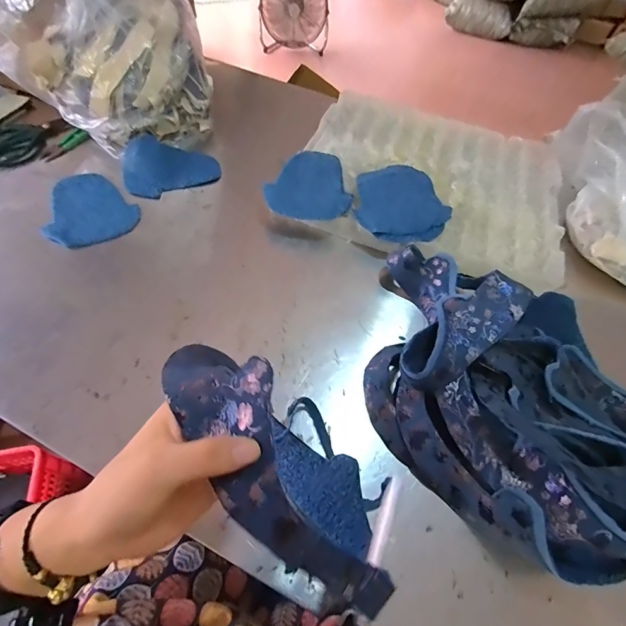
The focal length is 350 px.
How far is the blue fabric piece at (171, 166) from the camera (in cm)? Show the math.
Edge pixels: (125, 146), (219, 180)
True span ≈ 16.4 cm
Span in pixels = √((219 − 125)² + (180 − 146)²) = 100 px
Depth = focal length × true span / span in pixels = 350 × 16.4 / 100 = 57.4 cm
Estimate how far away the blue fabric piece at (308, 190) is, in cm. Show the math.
Edge pixels: (263, 196), (352, 196)
True span ≈ 13.7 cm
Span in pixels = 352 − 263 = 89 px
Depth = focal length × true span / span in pixels = 350 × 13.7 / 89 = 53.9 cm
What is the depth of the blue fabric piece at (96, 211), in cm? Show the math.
Edge pixels: (51, 211), (140, 211)
True span ≈ 13.5 cm
Span in pixels = 140 − 51 = 89 px
Depth = focal length × true span / span in pixels = 350 × 13.5 / 89 = 53.1 cm
